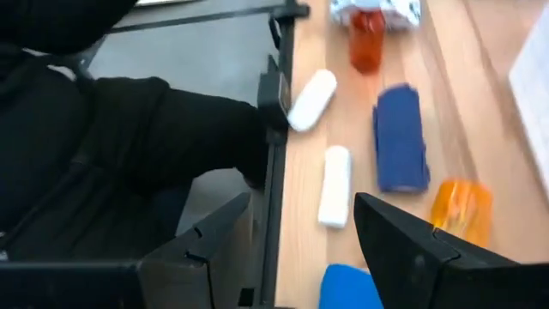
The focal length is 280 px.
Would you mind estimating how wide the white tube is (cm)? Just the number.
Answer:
2.7
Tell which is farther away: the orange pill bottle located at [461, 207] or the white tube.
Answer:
white tube
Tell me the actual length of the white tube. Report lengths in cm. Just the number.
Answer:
8.2
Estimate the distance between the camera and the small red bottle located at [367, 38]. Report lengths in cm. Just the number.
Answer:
32.6
